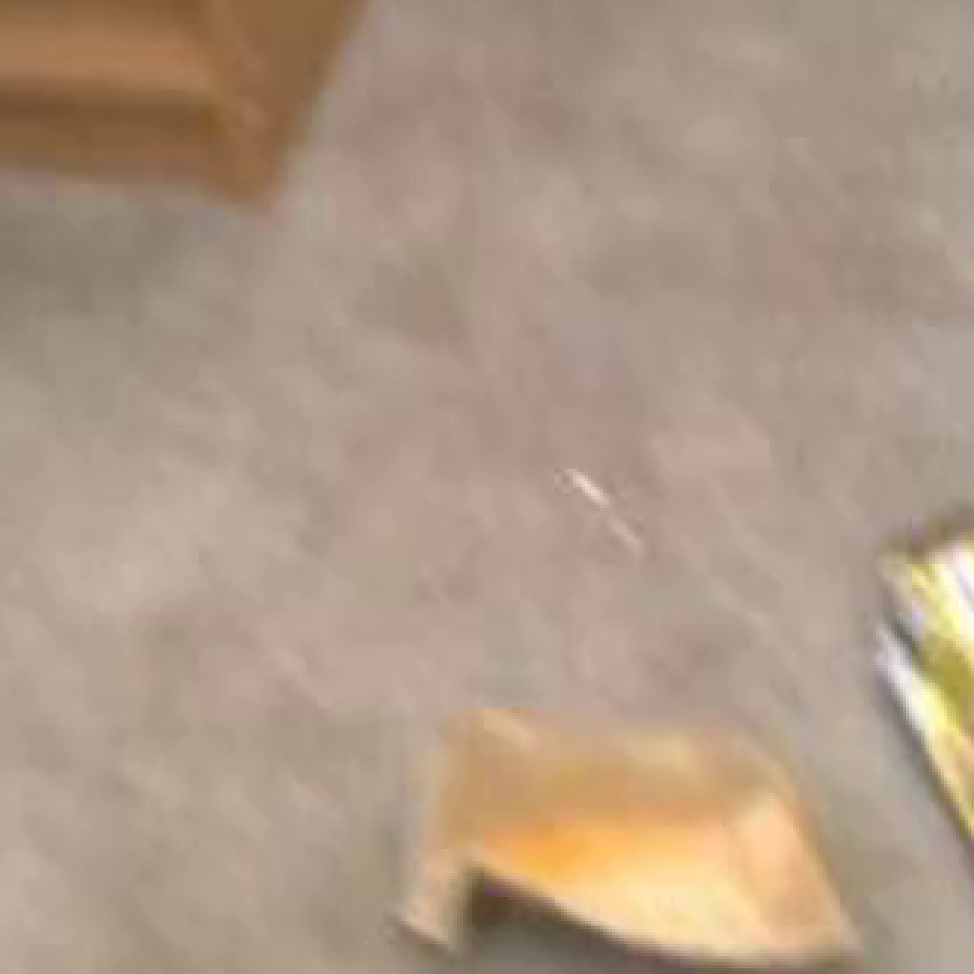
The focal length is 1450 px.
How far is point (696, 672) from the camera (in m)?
0.68
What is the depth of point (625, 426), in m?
0.78
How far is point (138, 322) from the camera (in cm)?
89.8
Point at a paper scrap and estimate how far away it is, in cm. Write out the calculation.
Pixel: (633, 844)
Edges: (418, 824), (823, 857)
Apparent size = √((823 − 418)² + (857 − 824)²) = 406 px
Physical size ≈ 16.2 cm
Depth = focal length × physical size ÷ apparent size = 1450 × 16.2 ÷ 406 = 57.9 cm
